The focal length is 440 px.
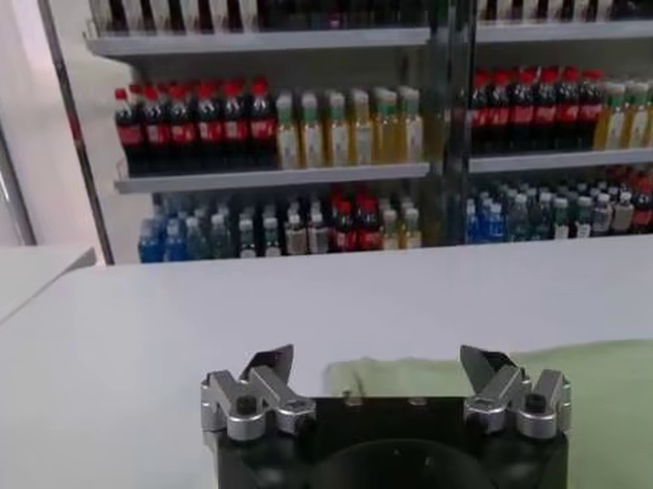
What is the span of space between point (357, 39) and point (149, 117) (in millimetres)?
596

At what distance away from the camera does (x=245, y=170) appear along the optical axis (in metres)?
1.245

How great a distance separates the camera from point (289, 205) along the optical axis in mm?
1485

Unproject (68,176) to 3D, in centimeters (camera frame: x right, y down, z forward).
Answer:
(-111.7, -29.7, 196.1)

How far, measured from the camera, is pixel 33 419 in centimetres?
28.0

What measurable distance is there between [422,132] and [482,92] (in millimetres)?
203

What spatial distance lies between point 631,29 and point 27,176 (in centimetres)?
227.1

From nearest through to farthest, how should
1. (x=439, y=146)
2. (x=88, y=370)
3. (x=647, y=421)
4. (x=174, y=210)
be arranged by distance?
(x=647, y=421)
(x=88, y=370)
(x=439, y=146)
(x=174, y=210)

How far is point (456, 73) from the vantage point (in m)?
1.099

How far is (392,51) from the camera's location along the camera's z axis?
146.5 cm

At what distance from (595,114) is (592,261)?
1060mm

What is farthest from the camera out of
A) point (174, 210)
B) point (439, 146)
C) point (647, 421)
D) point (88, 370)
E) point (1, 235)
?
point (1, 235)

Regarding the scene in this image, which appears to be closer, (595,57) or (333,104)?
(333,104)

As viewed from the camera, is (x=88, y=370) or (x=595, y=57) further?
(x=595, y=57)

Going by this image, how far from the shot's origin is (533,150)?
50.84 inches

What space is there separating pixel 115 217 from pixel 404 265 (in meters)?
1.303

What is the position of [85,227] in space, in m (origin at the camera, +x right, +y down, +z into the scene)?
(-1.088, -0.075, 2.042)

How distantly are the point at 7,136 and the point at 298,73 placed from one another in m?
1.266

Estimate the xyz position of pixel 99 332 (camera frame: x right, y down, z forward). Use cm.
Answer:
(-18.7, 7.3, 36.9)

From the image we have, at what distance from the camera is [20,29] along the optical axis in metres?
1.784

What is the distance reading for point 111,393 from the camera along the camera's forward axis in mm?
298

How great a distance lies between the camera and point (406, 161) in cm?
127.8
